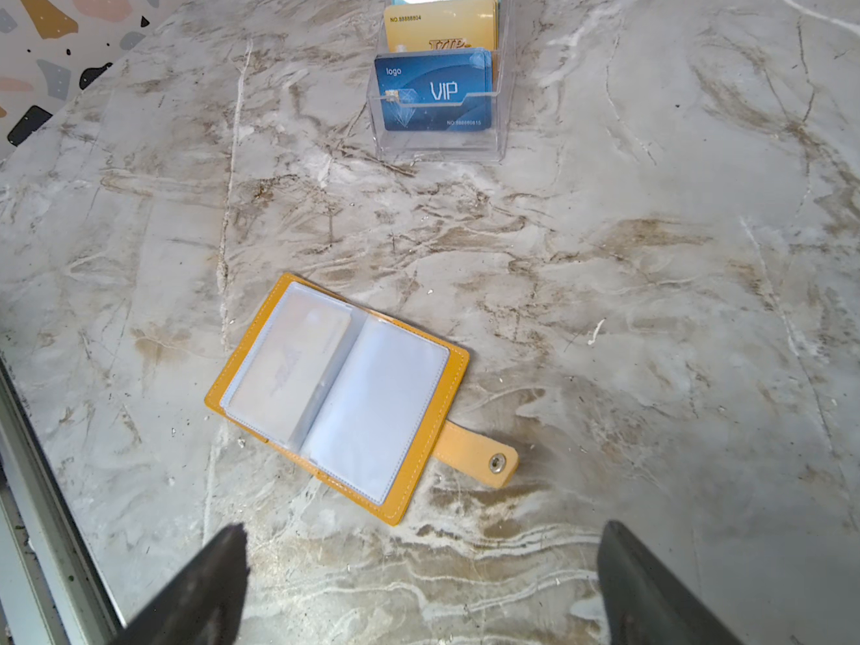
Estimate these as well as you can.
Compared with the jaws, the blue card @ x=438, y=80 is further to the right in the image.
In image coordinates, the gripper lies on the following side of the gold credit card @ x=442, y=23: left.
